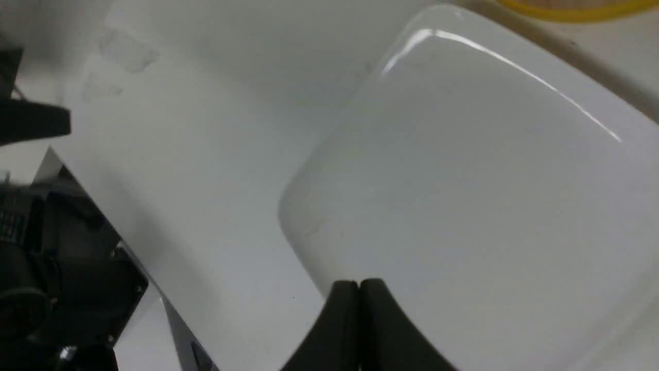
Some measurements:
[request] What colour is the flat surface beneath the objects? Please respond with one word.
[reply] White
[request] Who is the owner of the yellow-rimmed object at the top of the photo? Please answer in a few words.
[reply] The photo cannot show that.
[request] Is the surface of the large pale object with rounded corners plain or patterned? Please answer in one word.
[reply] Plain
[request] Could you check which is nearer to the camera, the point at (37, 47) or the plate at pixel (463, 180)?
[reply] plate at pixel (463, 180)
[request] Report the point-to-point distance between the plate at pixel (463, 180) and the point at (415, 352). (Unit: cm)
[reply] 27.9
